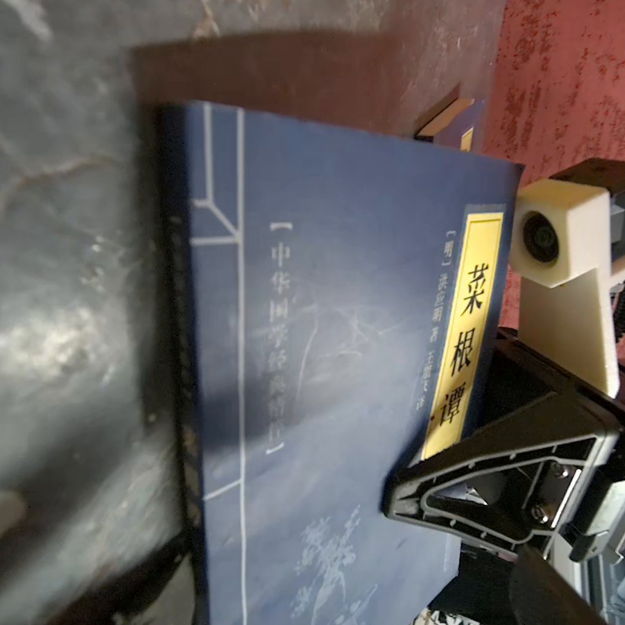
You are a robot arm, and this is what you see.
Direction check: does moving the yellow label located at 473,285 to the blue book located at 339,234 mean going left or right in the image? left
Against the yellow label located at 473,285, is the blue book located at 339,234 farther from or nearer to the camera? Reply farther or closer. closer
